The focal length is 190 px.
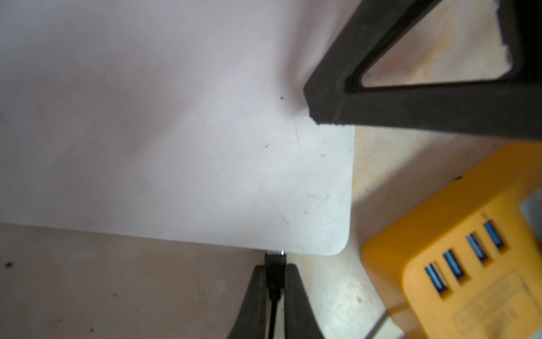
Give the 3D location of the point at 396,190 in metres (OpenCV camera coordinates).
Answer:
(0.071, 0.012, 0.109)

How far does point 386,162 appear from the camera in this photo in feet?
0.36

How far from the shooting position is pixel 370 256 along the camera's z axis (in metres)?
0.10

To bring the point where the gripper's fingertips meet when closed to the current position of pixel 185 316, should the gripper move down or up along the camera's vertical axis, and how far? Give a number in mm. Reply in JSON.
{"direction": "down", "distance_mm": 19}

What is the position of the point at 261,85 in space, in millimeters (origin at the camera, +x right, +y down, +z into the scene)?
(-6, -38, 94)

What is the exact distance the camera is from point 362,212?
10.6 centimetres

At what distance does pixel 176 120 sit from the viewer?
91 mm

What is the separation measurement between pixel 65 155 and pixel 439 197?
188mm

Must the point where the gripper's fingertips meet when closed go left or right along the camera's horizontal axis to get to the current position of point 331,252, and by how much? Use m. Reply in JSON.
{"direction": "right", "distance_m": 0.027}

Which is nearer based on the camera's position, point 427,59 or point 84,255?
point 84,255

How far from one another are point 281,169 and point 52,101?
11.0cm

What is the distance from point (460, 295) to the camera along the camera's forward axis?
0.07m

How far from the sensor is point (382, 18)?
0.05 metres

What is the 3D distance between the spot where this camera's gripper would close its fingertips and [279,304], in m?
0.01

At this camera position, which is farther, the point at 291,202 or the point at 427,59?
the point at 427,59

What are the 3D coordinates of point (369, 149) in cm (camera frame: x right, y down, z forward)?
(5.6, -1.0, 11.0)

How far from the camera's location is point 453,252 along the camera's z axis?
78mm

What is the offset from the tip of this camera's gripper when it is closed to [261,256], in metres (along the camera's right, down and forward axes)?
(-0.006, -0.007, 0.004)

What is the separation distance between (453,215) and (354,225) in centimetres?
4.2

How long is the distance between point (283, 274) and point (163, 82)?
104 millimetres

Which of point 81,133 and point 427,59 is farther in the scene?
point 427,59

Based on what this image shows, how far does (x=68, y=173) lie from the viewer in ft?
0.28

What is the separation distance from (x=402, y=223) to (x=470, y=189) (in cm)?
3.6

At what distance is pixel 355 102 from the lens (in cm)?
6.3

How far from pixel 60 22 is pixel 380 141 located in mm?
175
